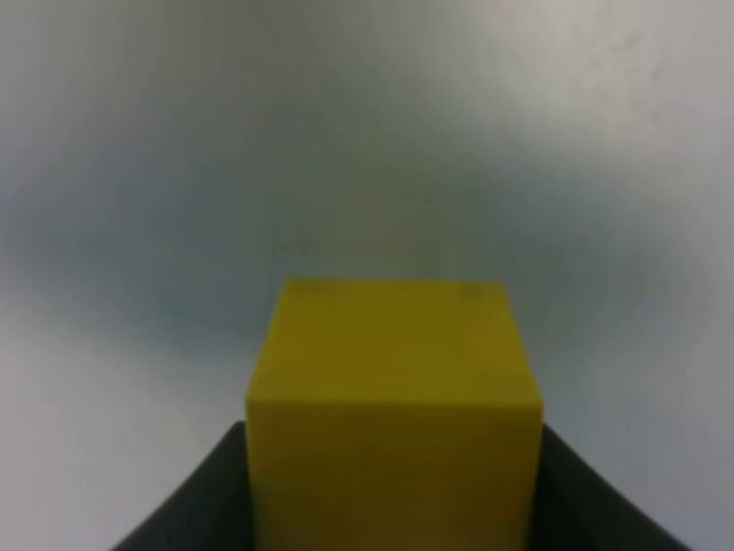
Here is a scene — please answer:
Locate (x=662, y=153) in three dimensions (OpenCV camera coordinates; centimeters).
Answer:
(5.8, -2.5, 14.0)

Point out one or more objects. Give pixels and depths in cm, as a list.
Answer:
- yellow cube (392, 402): 9.7 cm

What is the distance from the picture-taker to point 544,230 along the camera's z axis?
0.488 feet

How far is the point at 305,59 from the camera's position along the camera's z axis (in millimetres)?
136

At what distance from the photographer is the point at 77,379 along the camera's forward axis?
17.4cm

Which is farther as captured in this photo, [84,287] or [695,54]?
[84,287]

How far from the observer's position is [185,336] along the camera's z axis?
0.167m

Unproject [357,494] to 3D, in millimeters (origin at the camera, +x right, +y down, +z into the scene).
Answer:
(-2, 31, 101)

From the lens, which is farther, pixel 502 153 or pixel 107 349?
pixel 107 349

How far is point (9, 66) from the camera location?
14.0 cm

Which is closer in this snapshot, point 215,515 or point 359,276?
point 215,515

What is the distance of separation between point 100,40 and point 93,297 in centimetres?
5.9

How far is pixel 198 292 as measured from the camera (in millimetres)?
161

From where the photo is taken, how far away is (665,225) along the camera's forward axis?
146mm

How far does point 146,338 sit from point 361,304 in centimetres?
6.8

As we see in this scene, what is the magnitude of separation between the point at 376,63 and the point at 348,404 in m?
0.071

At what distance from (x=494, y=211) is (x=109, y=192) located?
8.3cm

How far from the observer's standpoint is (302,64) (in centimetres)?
13.6
